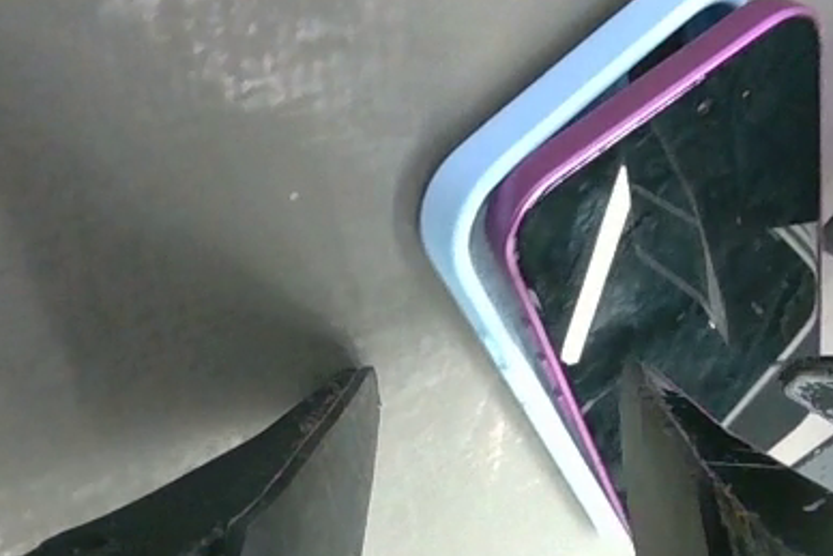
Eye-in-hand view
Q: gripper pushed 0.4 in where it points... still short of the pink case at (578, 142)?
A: Yes
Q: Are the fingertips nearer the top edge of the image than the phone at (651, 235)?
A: No.
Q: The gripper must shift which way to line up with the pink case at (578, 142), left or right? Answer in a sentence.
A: Relative to my fingers, the pink case at (578, 142) is on my right.
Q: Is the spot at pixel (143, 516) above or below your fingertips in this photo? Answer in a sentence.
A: The spot at pixel (143, 516) appears below the fingertips in the photo.
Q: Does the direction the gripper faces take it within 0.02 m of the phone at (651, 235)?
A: No
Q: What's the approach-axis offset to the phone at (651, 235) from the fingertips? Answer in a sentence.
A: Counting only the direction the gripper points, the phone at (651, 235) is ahead of the jaw tips by 2.5 cm.
